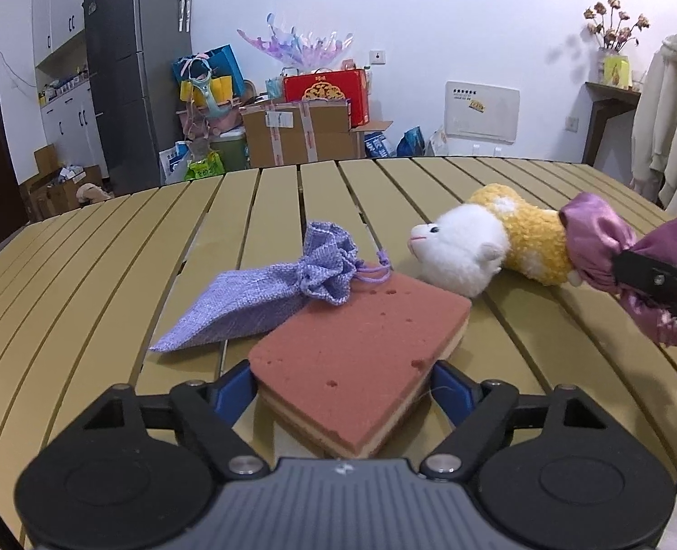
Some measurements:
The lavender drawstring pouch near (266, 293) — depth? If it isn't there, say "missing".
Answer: 6.8 in
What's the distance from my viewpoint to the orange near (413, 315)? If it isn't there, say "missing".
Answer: missing
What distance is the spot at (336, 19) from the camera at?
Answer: 62.1 in
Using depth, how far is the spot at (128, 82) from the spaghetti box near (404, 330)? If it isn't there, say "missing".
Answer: missing
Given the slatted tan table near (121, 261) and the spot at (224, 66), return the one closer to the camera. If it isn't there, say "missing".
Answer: the slatted tan table near (121, 261)
